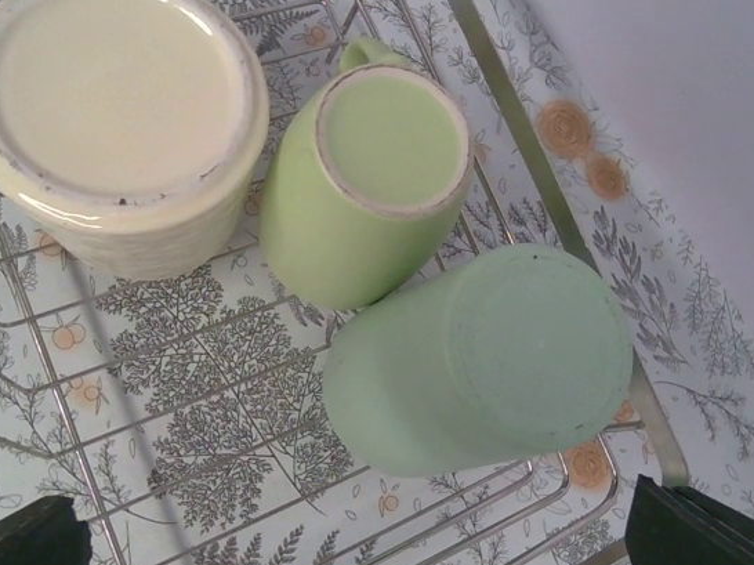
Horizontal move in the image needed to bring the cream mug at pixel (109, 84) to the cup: right.
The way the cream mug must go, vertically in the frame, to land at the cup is down.
